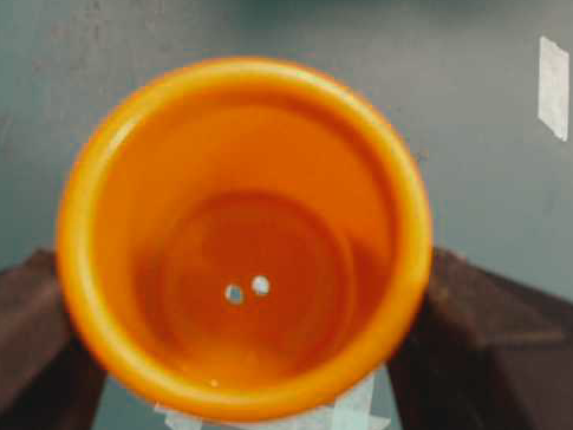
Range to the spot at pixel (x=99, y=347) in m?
0.11
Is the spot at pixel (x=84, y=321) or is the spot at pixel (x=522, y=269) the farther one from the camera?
spot at pixel (x=522, y=269)
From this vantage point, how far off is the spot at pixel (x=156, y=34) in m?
0.28
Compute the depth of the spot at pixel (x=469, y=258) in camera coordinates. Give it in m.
0.27
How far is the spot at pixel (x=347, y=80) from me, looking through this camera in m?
0.28
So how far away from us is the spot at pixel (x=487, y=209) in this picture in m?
0.27
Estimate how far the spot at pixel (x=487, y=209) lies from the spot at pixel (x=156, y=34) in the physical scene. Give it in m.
0.14
